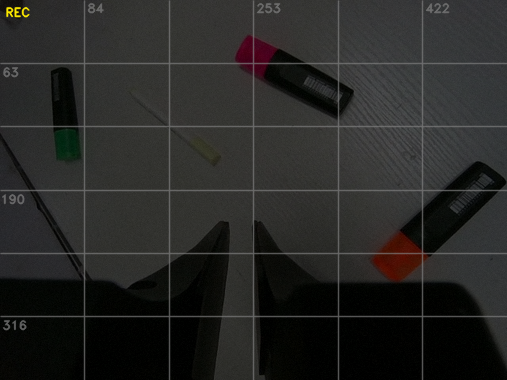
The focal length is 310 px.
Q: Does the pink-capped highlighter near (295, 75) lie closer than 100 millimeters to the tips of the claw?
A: no
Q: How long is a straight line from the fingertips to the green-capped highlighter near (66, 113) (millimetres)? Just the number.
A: 302
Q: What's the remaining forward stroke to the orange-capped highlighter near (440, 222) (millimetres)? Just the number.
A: 44
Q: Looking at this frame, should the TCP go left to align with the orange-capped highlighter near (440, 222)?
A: no
